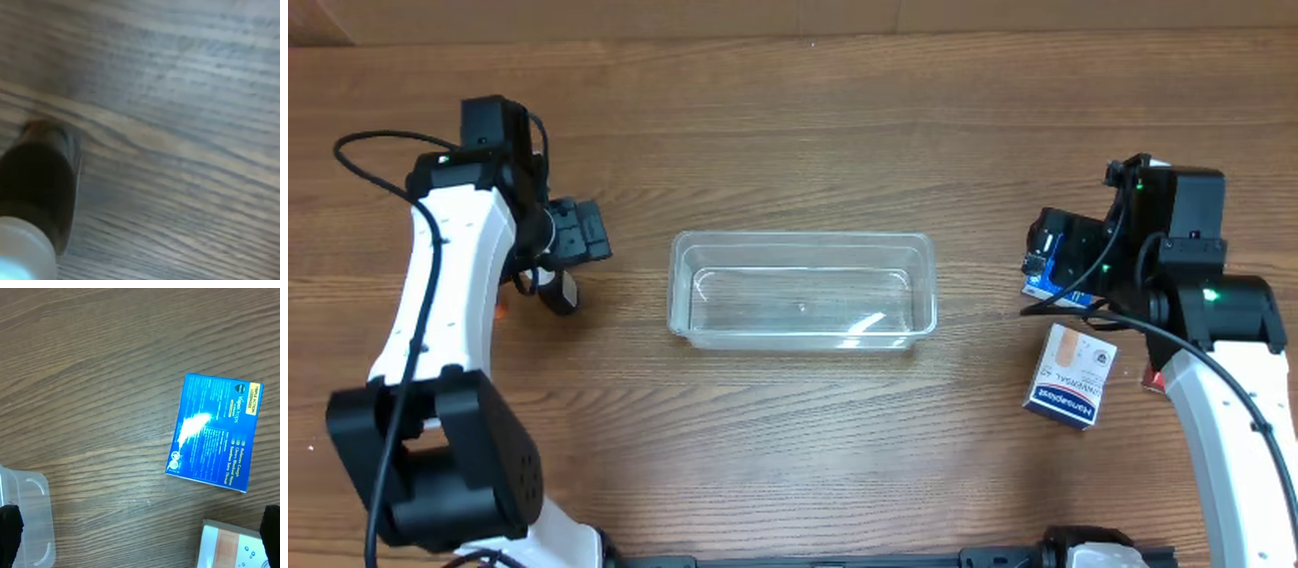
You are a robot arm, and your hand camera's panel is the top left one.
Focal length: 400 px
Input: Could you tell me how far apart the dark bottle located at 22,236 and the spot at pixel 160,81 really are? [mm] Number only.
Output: 116
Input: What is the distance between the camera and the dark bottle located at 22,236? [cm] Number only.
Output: 9.7
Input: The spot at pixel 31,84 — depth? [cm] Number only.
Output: 18.8
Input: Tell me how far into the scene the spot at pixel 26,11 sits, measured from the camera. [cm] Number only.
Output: 18.1
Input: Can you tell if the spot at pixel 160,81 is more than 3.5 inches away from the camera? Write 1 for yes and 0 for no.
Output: 1
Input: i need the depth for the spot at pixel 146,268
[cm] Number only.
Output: 21.4
